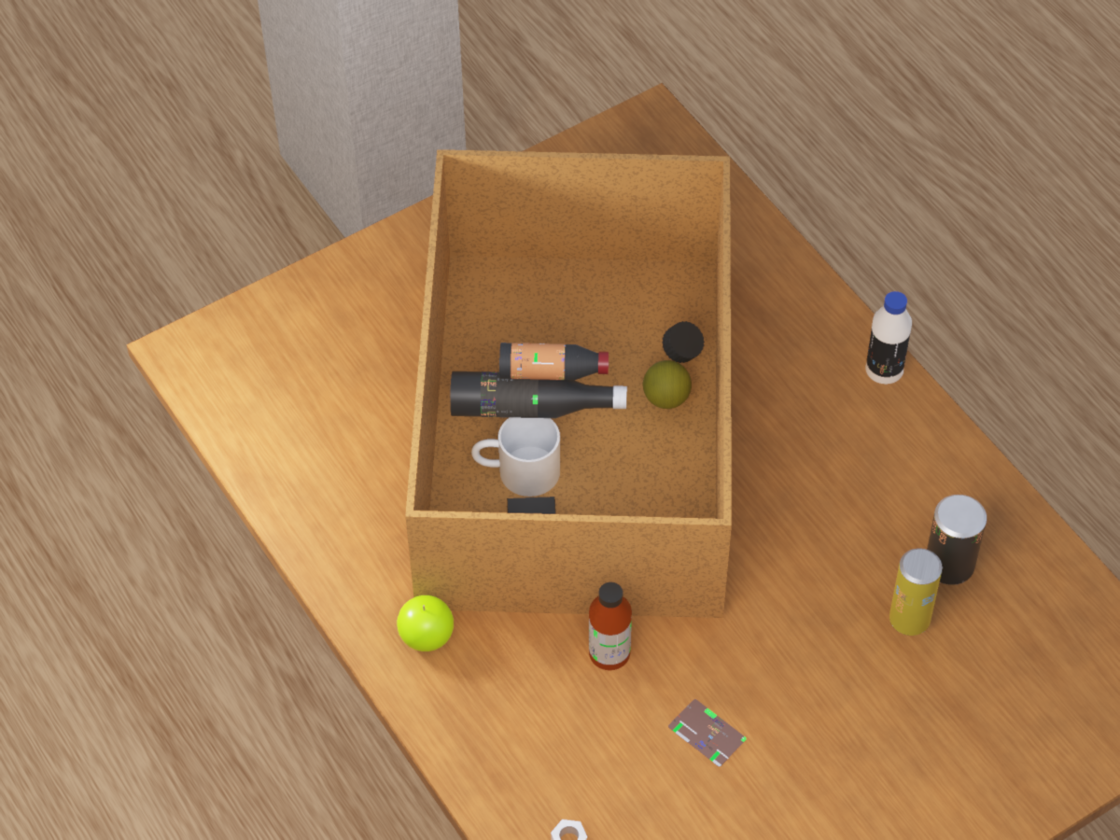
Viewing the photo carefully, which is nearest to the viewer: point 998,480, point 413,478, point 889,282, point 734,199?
point 413,478

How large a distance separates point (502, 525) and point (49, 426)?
1.619m

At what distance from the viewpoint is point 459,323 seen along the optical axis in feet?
11.501

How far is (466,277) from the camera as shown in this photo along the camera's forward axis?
3553mm

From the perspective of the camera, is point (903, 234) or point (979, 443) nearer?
point (979, 443)

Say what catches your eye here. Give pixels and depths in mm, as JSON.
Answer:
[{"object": "ball", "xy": [666, 385], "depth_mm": 3367}, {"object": "bottle", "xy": [526, 396], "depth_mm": 3265}]

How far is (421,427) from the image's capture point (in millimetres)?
3152

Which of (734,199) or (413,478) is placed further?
(734,199)

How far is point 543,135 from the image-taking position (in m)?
4.838

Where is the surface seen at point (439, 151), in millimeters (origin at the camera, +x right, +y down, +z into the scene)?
(-165, -367, 3404)

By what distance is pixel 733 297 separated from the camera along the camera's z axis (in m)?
3.533

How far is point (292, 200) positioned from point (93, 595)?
925 millimetres

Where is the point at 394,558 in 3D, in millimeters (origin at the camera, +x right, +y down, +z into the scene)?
(-218, 183, 3283)

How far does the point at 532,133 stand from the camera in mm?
4843

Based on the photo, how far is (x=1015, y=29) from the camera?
16.390 ft

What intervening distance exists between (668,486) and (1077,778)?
26.02 inches

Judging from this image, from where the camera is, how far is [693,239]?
11.574 ft

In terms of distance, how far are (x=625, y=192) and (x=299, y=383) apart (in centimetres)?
52.4
